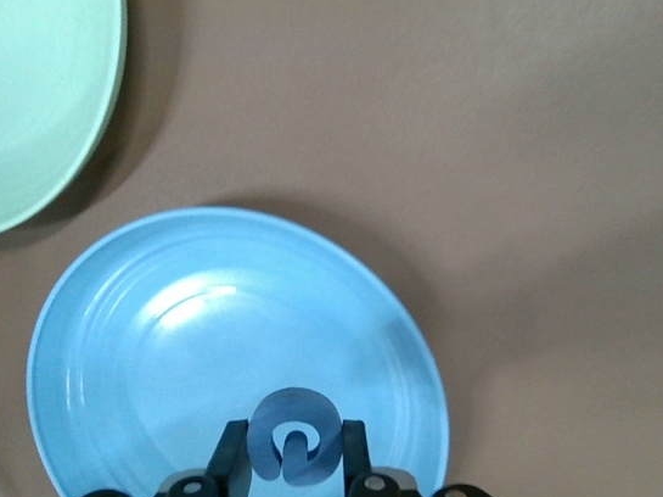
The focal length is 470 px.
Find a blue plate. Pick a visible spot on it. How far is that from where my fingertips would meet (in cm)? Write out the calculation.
Where the fingertips would meet: pixel (295, 444), depth ≈ 16.4 cm
Blue plate: pixel (197, 312), depth ≈ 23.2 cm
Ahead = object depth - fingertip depth = 23.2 - 16.4 = 6.8 cm
Right of the fingertips ≈ -5.3 cm
Down from the fingertips ≈ -4.0 cm
Distance = √(ahead² + right² + down²) = √(6.8² + (-5.3)² + (-4.0)²) = 9.5 cm
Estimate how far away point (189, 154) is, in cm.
22.4
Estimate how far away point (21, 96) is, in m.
0.230
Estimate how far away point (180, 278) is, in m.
0.225
